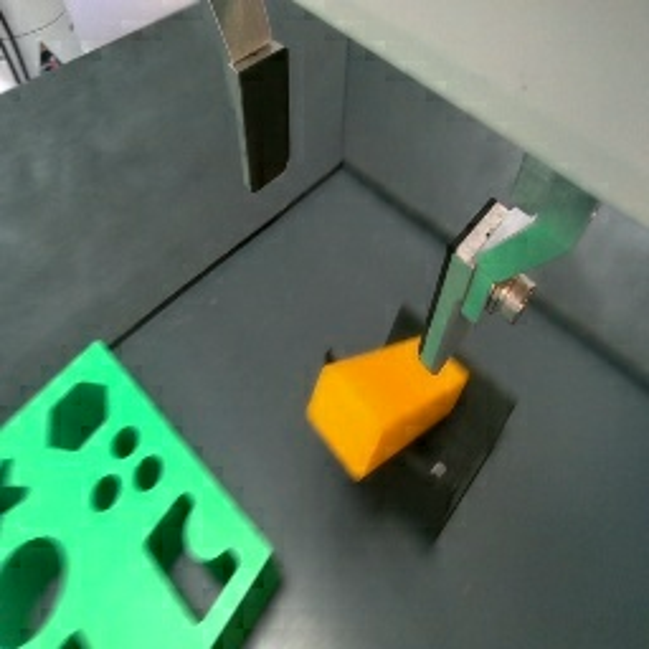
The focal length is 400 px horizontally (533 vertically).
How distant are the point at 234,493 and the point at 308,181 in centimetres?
32.2

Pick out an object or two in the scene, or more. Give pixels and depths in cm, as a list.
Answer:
- board [224, 546]: 27.1 cm
- fixture [460, 462]: 33.5 cm

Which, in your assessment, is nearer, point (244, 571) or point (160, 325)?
point (244, 571)

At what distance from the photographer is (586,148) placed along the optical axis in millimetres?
61

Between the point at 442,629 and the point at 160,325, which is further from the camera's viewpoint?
the point at 160,325

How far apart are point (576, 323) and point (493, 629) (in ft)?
0.798

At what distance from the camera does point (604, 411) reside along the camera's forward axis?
0.358 metres

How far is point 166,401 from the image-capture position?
0.391 metres

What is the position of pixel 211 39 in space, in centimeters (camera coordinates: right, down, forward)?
(-12.5, -25.7, 46.9)

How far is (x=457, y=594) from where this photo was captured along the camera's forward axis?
29.3 cm

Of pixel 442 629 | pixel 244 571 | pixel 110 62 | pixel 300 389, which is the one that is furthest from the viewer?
pixel 110 62

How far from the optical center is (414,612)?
28.9cm

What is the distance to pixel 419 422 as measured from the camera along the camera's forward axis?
0.282 meters

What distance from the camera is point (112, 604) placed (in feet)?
0.842

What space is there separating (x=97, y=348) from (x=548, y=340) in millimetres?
439

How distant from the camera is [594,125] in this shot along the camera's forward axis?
5.9cm

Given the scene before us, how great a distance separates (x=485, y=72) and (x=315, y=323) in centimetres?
36.3

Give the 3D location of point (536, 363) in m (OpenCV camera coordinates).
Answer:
(0.215, 0.027, 0.387)
